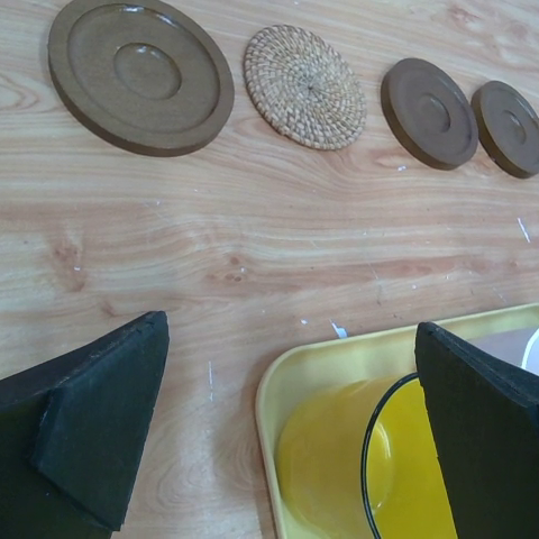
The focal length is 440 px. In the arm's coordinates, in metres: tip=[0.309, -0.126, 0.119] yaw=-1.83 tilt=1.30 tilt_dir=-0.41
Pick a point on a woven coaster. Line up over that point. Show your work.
Woven coaster: pixel (303, 89)
Going straight down, the gripper lands at: (199, 372)
Offset right in the image ~ 0.054 m
Offset up in the image ~ 0.215 m
Image right, in the arm's axes = (cos(yaw), sin(yaw)) = (cos(-1.83), sin(-1.83)) = (-0.256, -0.967)
Image up, in the arm's axes = (-sin(yaw), cos(yaw)) = (0.967, -0.256)
Move = offset right * image right + offset up * image up = 0.054 * (-0.256, -0.967) + 0.215 * (0.967, -0.256) = (0.194, -0.107) m
New position = tip + move = (0.309, -0.126) + (0.194, -0.107) = (0.503, -0.233) m
Distance to move = sqrt(0.194**2 + (-0.107)**2) = 0.222 m
Lined up before moving (within 0.02 m)? 0.222 >= 0.02, so no
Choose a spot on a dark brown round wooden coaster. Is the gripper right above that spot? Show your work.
Dark brown round wooden coaster: pixel (513, 137)
Going straight down, the gripper lands at: (199, 372)
Offset right in the image ~ 0.299 m
Offset up in the image ~ 0.268 m
Image right, in the arm's axes = (cos(yaw), sin(yaw)) = (cos(-1.83), sin(-1.83)) = (-0.256, -0.967)
Image up, in the arm's axes = (-sin(yaw), cos(yaw)) = (0.967, -0.256)
Move = offset right * image right + offset up * image up = 0.299 * (-0.256, -0.967) + 0.268 * (0.967, -0.256) = (0.183, -0.358) m
New position = tip + move = (0.309, -0.126) + (0.183, -0.358) = (0.492, -0.484) m
Distance to move = sqrt(0.183**2 + (-0.358)**2) = 0.402 m
Lined up (within 0.02 m)? 0.402 >= 0.02, so no
